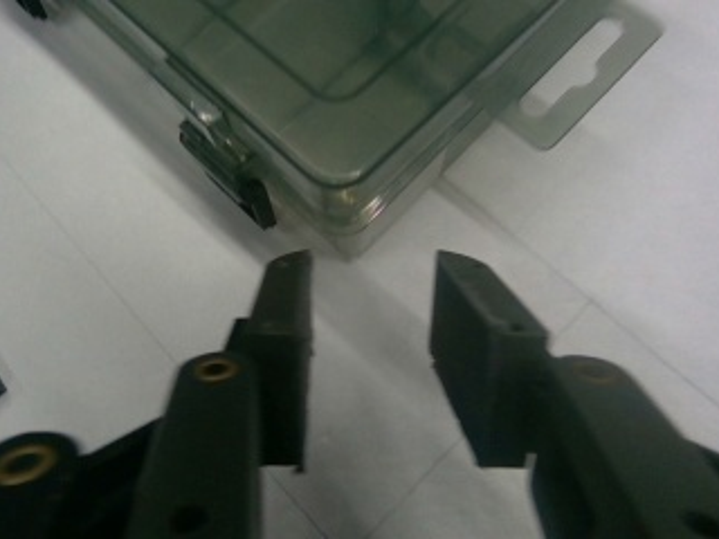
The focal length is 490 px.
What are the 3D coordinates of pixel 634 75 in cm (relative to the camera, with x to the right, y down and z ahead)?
(8.2, -5.9, 15.1)

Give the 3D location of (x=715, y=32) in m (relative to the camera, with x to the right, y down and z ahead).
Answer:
(0.107, -0.072, 0.153)

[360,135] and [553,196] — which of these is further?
[553,196]

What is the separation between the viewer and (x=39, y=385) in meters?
0.14

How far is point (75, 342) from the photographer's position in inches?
5.52

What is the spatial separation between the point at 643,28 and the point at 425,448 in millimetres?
113

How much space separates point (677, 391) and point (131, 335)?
0.489 ft

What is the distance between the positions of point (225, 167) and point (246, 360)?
0.198 feet

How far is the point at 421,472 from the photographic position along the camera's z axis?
127 millimetres

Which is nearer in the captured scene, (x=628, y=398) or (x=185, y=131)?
(x=628, y=398)

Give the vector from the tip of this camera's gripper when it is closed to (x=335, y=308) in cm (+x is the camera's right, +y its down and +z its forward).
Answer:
(-0.9, 0.5, 2.6)

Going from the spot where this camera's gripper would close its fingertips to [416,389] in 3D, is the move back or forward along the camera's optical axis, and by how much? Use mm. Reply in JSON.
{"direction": "forward", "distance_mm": 19}

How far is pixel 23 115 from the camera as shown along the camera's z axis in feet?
0.53

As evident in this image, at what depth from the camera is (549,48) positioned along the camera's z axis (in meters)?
0.11

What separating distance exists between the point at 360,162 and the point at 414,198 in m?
0.04

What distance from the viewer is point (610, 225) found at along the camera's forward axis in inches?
5.53

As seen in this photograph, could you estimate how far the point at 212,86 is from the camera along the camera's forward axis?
0.340 feet

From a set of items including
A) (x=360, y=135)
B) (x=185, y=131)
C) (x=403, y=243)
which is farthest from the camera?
(x=403, y=243)

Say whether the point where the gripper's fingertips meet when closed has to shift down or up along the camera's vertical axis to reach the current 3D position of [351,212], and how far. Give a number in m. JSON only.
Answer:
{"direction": "up", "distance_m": 0.018}

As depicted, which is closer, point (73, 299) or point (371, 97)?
point (371, 97)

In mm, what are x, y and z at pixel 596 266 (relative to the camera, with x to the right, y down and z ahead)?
(65, -1, 138)

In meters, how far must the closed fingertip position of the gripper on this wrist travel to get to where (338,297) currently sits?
0.03

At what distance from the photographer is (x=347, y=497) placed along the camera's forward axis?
12.6 cm

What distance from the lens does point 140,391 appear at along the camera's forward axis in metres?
0.14

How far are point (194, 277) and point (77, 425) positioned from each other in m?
0.05

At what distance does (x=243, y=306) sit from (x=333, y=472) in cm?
5.2

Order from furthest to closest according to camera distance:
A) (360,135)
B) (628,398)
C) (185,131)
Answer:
(185,131), (360,135), (628,398)
